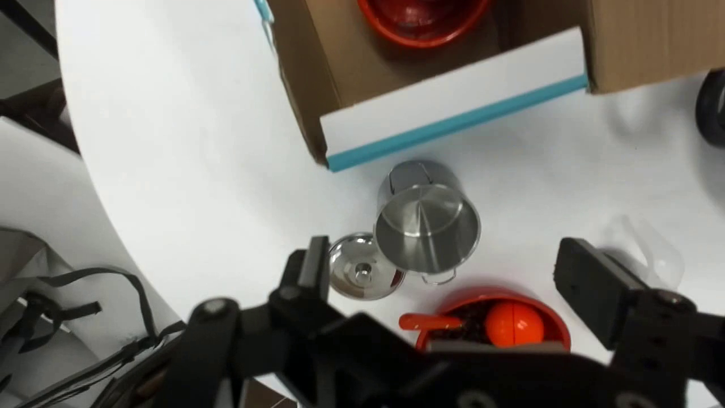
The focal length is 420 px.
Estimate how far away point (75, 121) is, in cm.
41.6
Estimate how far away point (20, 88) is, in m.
1.171
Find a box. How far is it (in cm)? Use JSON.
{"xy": [453, 97], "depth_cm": 22.0}
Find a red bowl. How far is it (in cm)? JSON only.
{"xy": [481, 296], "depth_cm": 42.5}
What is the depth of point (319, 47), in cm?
35.0
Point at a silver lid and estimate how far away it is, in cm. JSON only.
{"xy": [363, 275], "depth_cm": 46.8}
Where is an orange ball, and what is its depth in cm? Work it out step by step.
Position in the image: (515, 323)
Edge pixels: (485, 326), (543, 319)
Size in pixels = sqrt((543 - 485)^2 + (326 - 319)^2) = 58 px
True size: about 5.8 cm
Distance from the camera = focal length * true size / size in pixels = 420 * 5.8 / 58 = 42.0 cm
